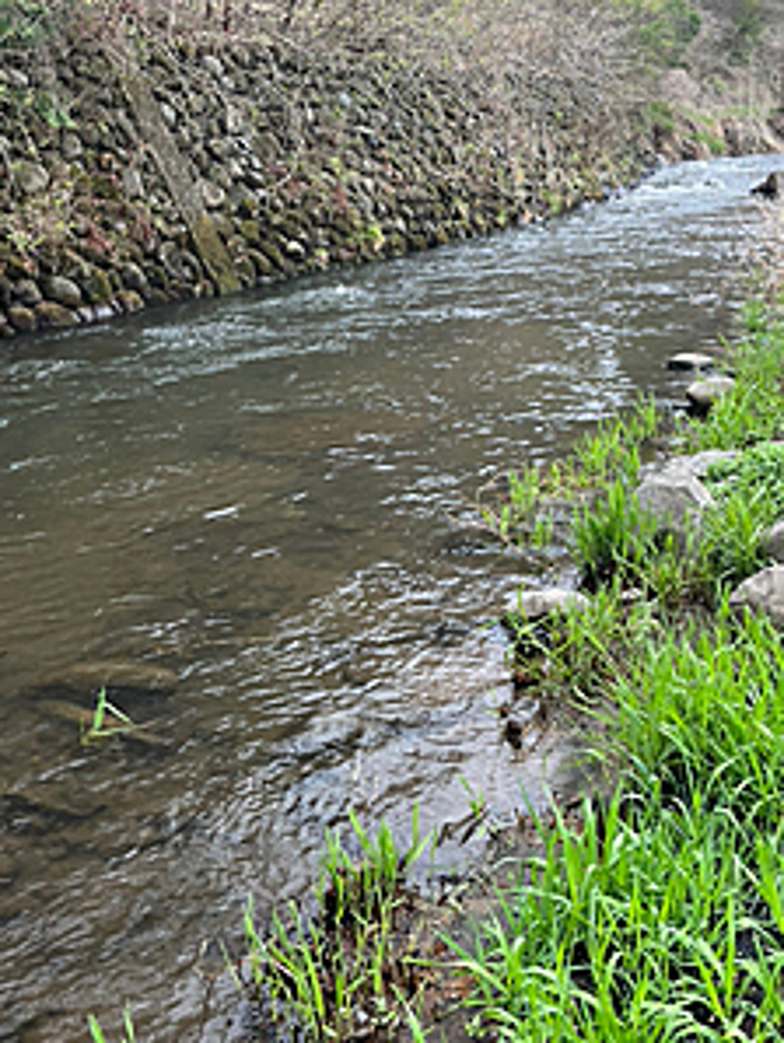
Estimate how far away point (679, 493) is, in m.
3.66
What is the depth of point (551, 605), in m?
3.33
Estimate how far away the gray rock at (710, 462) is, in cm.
412.5
